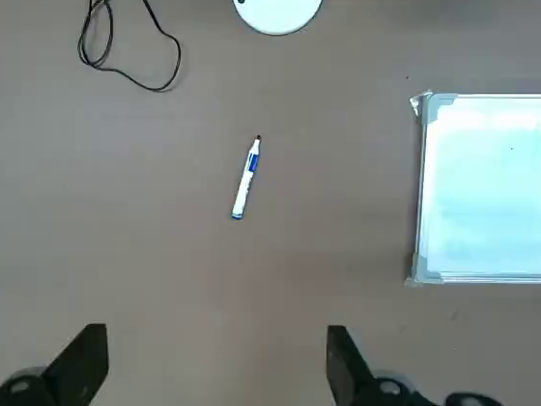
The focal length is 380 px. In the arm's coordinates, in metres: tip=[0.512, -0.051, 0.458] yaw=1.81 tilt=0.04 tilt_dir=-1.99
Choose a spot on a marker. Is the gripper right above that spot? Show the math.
Marker: at (245, 179)
Where the gripper would land: (247, 211)
Error right in the image ≈ -0.003 m
Error up in the image ≈ 0.052 m
Image right, in the arm's axes = (cos(yaw), sin(yaw)) = (cos(1.81), sin(1.81)) = (-0.237, 0.972)
Image up, in the arm's axes = (-sin(yaw), cos(yaw)) = (-0.972, -0.237)
Move = error right × image right + error up × image up = -0.003 × (-0.237, 0.972) + 0.052 × (-0.972, -0.237) = (-0.050, -0.015) m
New position = tip + move = (0.512, -0.051) + (-0.050, -0.015) = (0.462, -0.066) m
Length of the move = √((-0.050)² + (-0.015)²) = 0.052 m
Lined up (within 0.02 m)? 0.052 ≥ 0.02, so no
